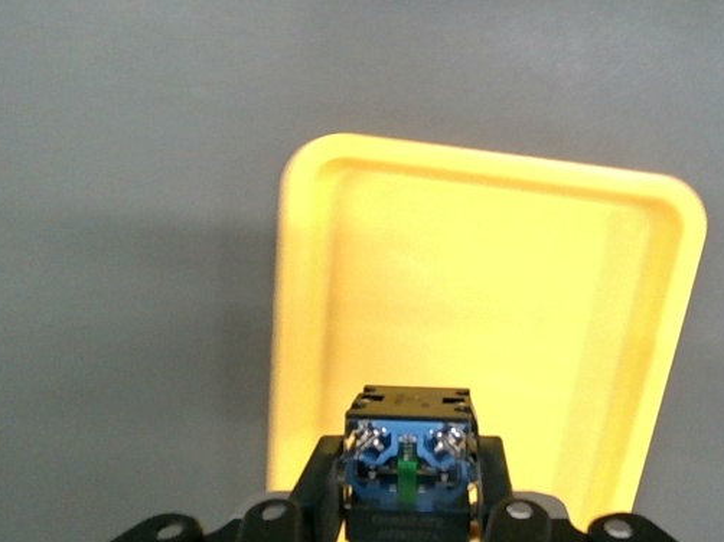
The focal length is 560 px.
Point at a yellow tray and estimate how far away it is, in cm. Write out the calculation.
Location: (519, 280)
Edge pixels: (276, 306), (673, 356)
Size in pixels = sqrt((673 - 276)^2 + (356 - 306)^2) = 400 px
Actual size: about 26.3 cm
Depth = focal length * actual size / size in pixels = 560 * 26.3 / 400 = 36.8 cm
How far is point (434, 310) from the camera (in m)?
0.39
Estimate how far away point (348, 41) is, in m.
0.34
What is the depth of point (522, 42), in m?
0.34
